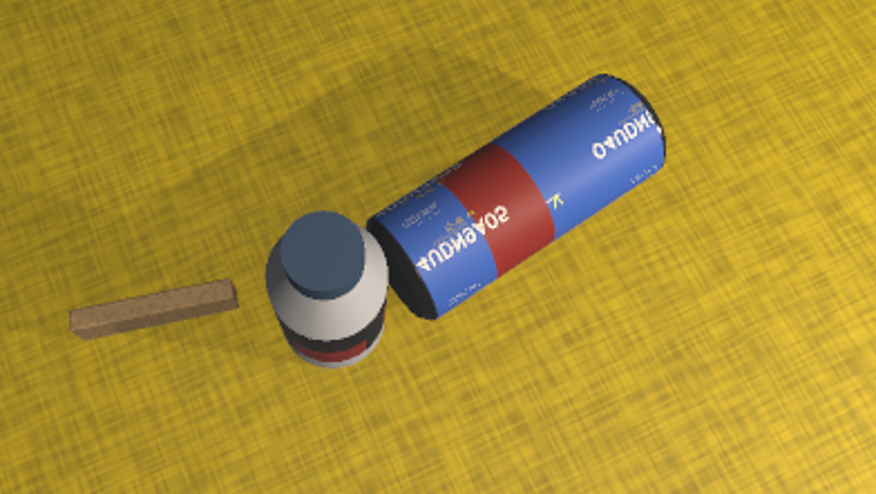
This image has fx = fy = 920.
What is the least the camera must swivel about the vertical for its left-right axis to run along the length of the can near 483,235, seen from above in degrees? 35°
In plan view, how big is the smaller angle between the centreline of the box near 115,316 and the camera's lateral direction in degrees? 13°
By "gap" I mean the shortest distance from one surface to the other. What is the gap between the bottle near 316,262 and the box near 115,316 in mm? 19 mm
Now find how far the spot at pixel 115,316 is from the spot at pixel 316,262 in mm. 122 mm
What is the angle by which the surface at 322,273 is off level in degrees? 0°
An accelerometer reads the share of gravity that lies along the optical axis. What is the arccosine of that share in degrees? 18°
